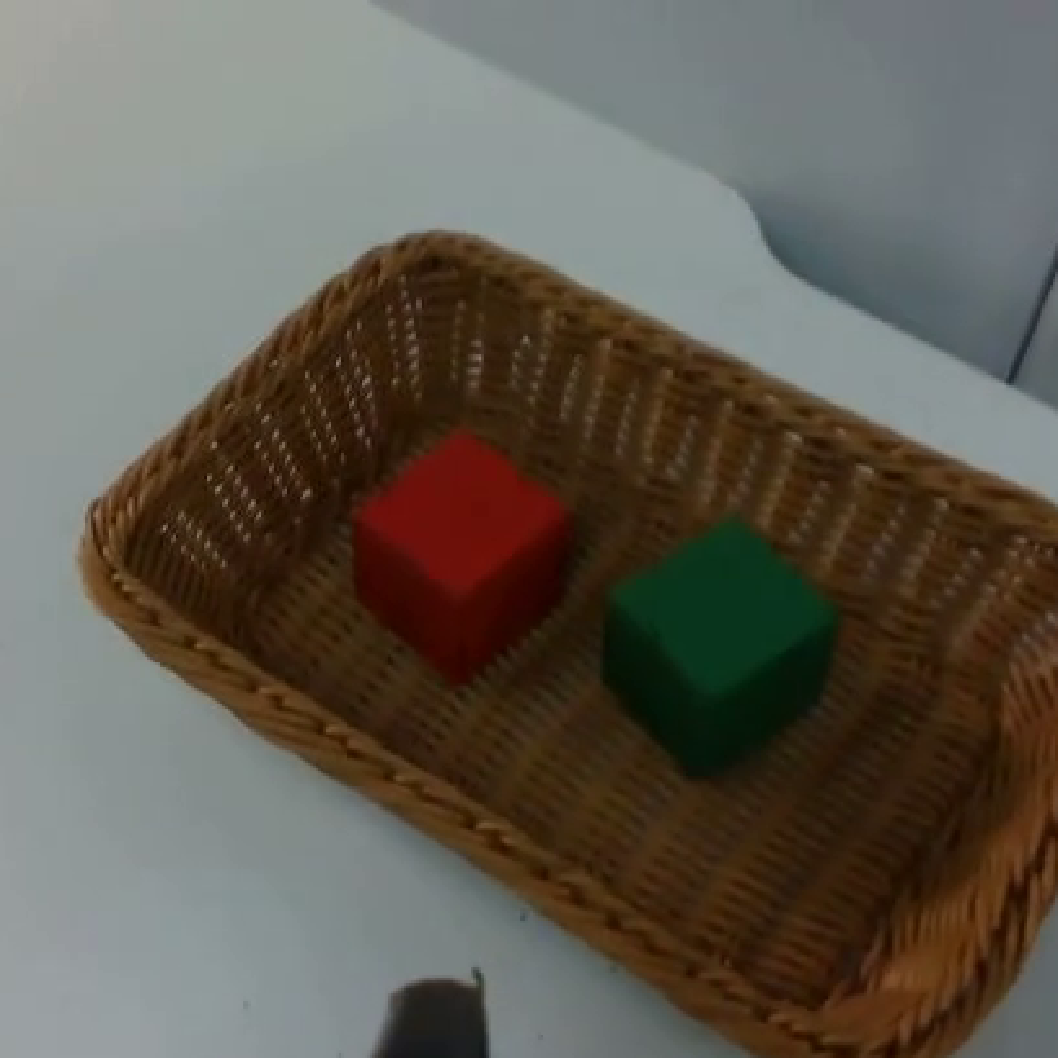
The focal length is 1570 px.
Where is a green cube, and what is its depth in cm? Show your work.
Position in the image: (720, 640)
Opposite edges: (630, 713), (800, 578)
Size in pixels = √((800 − 630)² + (713 − 578)²) = 217 px
Actual size ≈ 6.8 cm
Depth = focal length × actual size ÷ size in pixels = 1570 × 6.8 ÷ 217 = 49.2 cm
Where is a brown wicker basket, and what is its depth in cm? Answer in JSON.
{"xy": [839, 898], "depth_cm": 46.7}
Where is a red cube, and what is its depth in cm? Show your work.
Position in the image: (461, 544)
Opposite edges: (388, 626), (531, 483)
Size in pixels = √((531 − 388)² + (626 − 483)²) = 202 px
Actual size ≈ 6.7 cm
Depth = focal length × actual size ÷ size in pixels = 1570 × 6.7 ÷ 202 = 52.1 cm
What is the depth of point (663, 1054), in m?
0.46
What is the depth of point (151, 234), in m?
0.66
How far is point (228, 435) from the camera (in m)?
0.51
